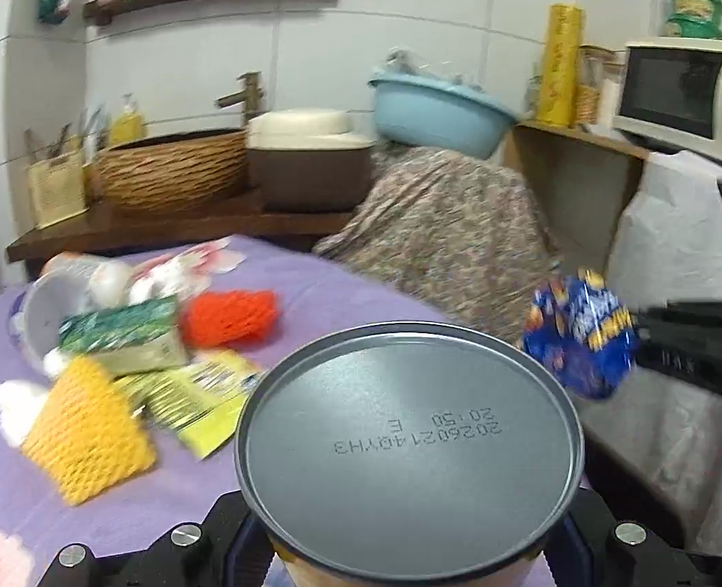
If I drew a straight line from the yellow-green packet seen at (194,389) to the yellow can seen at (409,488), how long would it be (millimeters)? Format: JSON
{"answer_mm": 275}
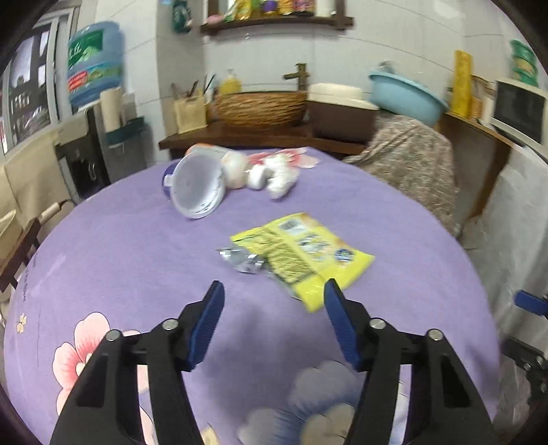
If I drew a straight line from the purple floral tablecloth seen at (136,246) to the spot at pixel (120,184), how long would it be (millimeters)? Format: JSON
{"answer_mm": 248}
